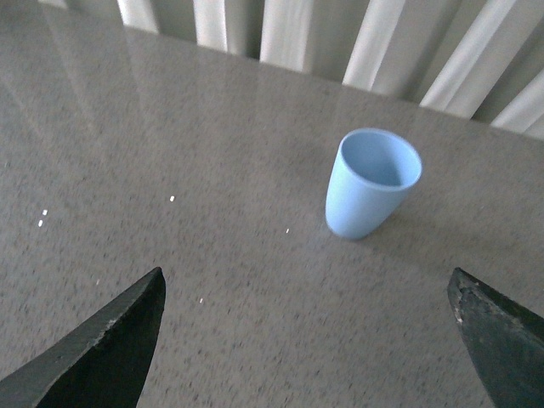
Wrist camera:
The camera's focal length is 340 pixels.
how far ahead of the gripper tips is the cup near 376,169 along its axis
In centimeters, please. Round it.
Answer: Looks like 26 cm.
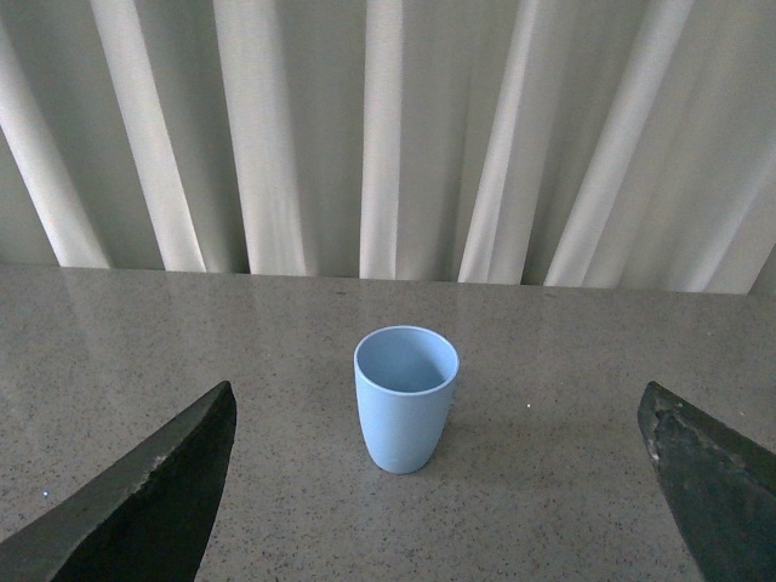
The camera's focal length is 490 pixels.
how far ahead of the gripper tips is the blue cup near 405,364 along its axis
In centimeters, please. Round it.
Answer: Looks like 25 cm.
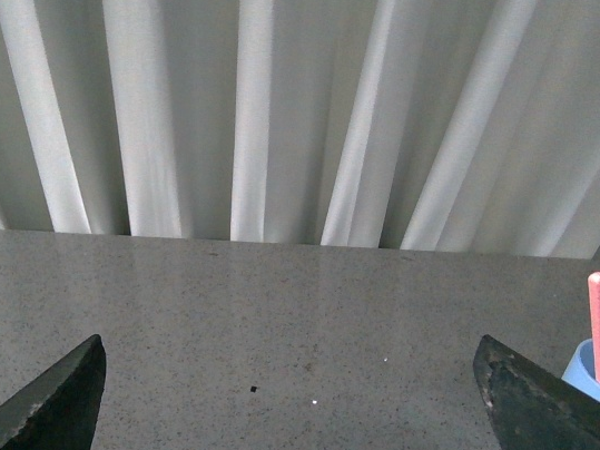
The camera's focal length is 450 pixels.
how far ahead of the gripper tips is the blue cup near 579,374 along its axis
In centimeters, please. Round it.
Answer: Looks like 15 cm.
